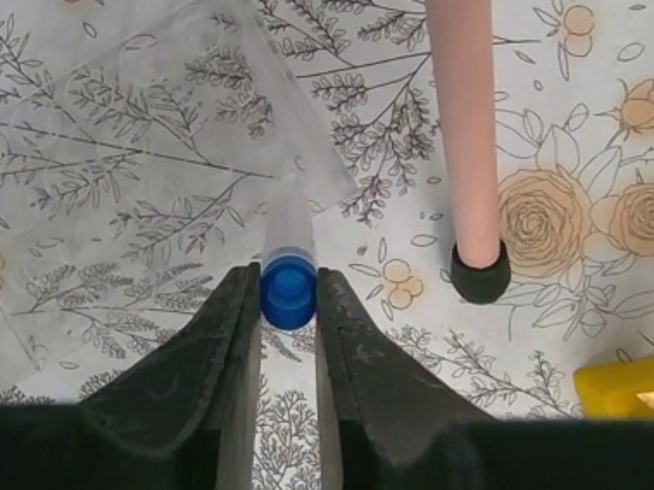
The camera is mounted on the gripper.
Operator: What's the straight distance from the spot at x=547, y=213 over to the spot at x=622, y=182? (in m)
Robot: Approximately 0.028 metres
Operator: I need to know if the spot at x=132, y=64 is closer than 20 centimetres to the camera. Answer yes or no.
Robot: No
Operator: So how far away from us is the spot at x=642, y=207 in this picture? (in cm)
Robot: Approximately 26.5 centimetres
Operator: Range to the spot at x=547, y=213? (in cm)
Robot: Approximately 26.3 centimetres
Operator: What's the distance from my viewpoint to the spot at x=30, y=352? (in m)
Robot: Approximately 0.260 metres
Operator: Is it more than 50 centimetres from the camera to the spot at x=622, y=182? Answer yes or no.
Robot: No
